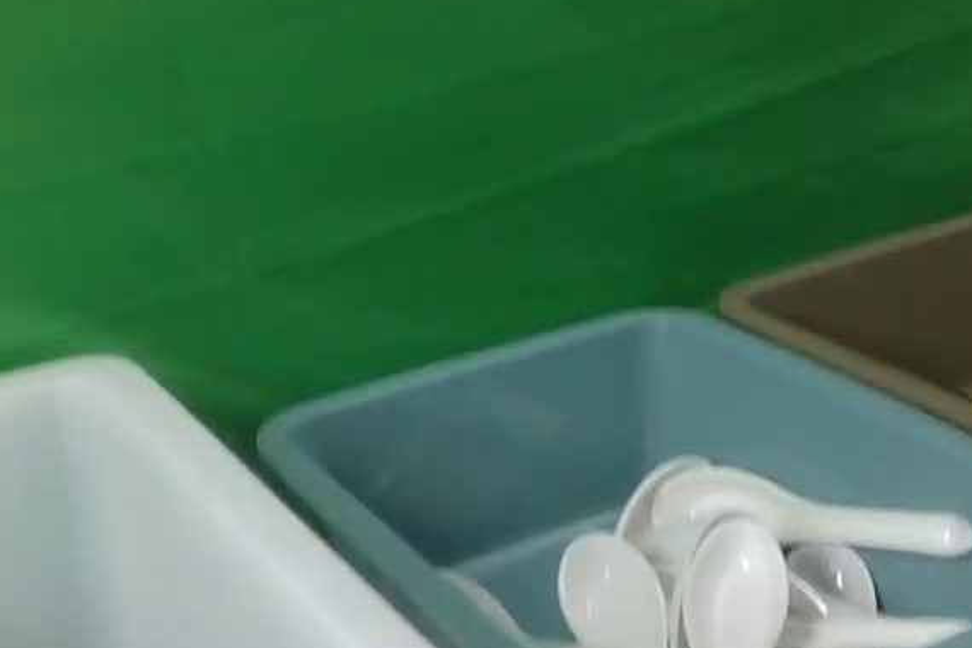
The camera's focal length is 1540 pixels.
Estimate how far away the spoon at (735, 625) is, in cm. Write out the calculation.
True span ≈ 3.9 cm
Edges: (684, 629), (783, 623)
Apparent span = √((783 - 684)² + (629 - 623)²) = 99 px
Depth = focal length × true span / apparent span = 1540 × 3.9 / 99 = 60.7 cm
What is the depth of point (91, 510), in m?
0.59
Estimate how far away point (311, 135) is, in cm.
64.6
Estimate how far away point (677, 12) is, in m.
0.71
